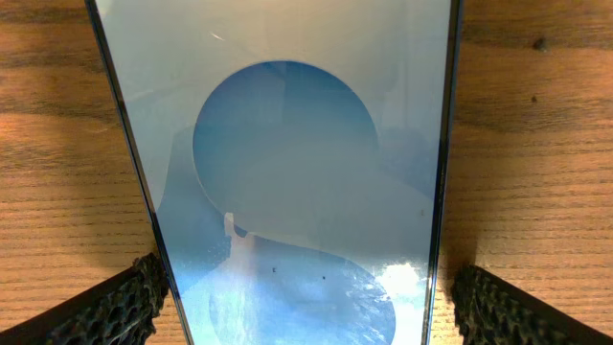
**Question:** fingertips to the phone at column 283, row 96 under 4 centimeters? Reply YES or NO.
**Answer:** NO

